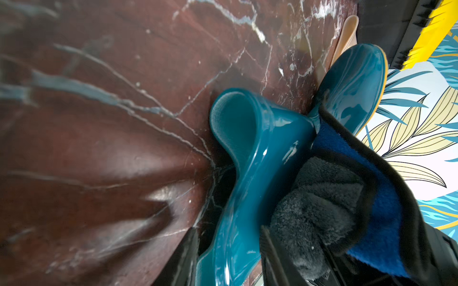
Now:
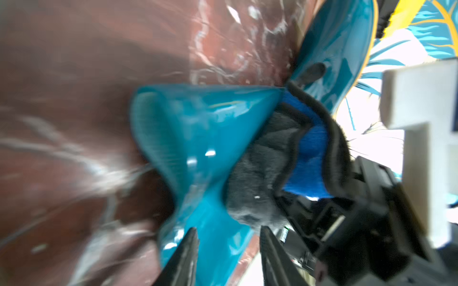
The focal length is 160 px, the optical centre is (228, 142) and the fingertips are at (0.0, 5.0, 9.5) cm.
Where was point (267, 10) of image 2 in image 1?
[300, 62]
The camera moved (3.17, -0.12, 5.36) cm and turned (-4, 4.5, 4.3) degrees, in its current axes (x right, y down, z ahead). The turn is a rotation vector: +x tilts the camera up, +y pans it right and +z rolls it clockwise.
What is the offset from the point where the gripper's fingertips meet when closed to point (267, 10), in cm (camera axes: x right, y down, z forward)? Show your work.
In image 1: (300, 62)
Lens distortion: small
With the camera's turn undone = (300, 62) rotated by (4, -4.5, -4.3) degrees = (281, 45)
Disparity in y = 45 - 10 = 35 px
Pixels from centre = 45 - 142 = -97 px
Depth = (focal length * move down - pixels from centre * move ahead) / disparity = (160 * (-0.12) - (-97) * 5.36) / 35 = (-19.2 - (-519.92)) / 35 = 500.72 / 35 = 14.3 cm
Right of the camera: about 3.5 cm
Down from the camera: about -11.1 cm
From the fingertips = (right, down, depth) - fingertips = (3.5, -11.1, 14.3) - (0.0, 5.0, 9.5) = (3.5, -16.1, 4.8) cm
Is that point where the fingertips would close? no
